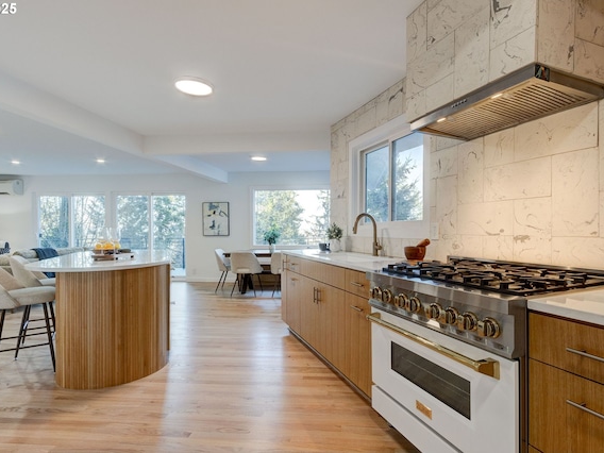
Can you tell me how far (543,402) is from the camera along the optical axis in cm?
101

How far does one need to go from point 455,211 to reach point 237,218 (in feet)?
19.0

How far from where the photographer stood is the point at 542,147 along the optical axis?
5.16 feet

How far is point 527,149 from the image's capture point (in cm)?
164

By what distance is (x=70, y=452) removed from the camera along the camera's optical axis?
1730mm

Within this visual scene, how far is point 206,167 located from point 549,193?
556cm

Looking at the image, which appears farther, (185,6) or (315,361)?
(315,361)

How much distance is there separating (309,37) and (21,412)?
2.97 metres

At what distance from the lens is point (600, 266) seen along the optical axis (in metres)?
1.36

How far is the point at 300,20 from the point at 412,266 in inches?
59.7

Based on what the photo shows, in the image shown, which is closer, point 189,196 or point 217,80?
point 217,80

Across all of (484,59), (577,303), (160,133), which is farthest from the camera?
(160,133)

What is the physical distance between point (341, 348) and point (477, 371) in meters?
1.30

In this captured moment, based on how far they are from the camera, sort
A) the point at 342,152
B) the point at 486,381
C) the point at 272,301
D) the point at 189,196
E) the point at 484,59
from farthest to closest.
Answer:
the point at 189,196
the point at 272,301
the point at 342,152
the point at 484,59
the point at 486,381

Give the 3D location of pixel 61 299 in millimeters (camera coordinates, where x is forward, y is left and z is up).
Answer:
(2440, 1751, -529)

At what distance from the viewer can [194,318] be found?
434 centimetres

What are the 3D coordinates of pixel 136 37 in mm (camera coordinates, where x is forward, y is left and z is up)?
(2075, 1027, 1174)

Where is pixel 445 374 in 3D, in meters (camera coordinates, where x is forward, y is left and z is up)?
(1.36, -0.59, -0.61)

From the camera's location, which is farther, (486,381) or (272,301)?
(272,301)

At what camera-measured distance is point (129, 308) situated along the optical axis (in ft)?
8.35

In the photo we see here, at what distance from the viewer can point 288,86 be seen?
281 cm

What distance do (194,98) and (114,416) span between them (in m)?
2.59

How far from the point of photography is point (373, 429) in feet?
6.18
